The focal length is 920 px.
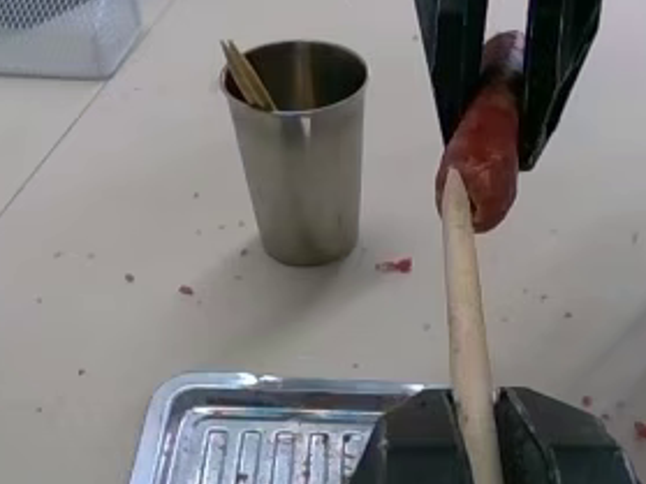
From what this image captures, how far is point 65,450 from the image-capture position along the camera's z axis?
0.332 meters

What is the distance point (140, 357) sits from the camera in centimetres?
37.0

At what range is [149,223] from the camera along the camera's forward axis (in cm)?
44.4

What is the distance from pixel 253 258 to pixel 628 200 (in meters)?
0.180

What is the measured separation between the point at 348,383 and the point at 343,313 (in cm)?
5.1

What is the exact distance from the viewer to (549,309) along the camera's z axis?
37.2cm

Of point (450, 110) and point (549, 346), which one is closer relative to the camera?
point (450, 110)

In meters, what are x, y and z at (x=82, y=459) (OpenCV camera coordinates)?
(-0.086, 0.078, 0.328)

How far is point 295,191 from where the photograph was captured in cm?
38.4

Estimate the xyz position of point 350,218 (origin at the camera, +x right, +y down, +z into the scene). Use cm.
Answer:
(1.2, -0.9, 40.4)

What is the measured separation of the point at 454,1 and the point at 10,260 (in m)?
0.297

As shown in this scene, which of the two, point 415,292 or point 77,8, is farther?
point 77,8

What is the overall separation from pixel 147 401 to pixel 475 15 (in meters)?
0.212

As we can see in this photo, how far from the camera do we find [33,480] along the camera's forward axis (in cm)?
32.2

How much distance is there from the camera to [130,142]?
0.505 metres

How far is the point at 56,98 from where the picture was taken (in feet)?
1.795

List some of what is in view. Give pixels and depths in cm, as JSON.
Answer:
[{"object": "small grey tapered metal cup", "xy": [302, 149], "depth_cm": 37.1}]
